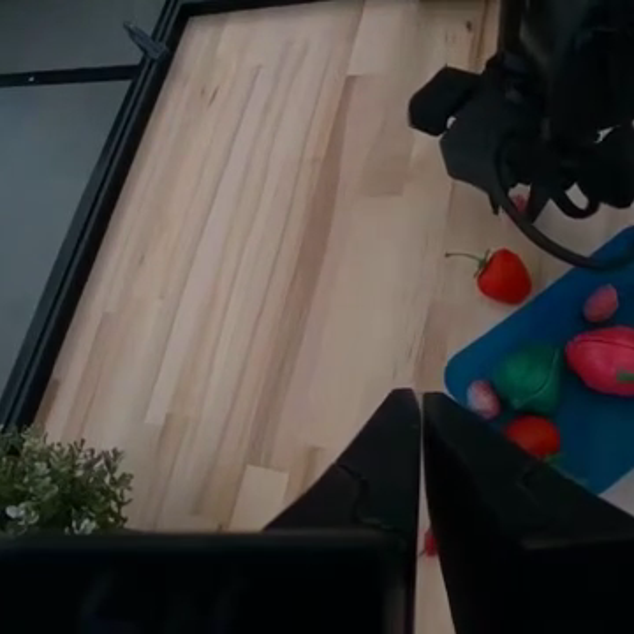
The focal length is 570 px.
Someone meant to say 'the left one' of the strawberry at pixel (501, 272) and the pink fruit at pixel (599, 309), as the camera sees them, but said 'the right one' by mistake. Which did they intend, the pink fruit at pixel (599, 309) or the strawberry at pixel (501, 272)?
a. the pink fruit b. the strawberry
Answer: b.
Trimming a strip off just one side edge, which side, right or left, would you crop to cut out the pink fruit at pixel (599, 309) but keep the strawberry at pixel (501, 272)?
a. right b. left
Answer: a.
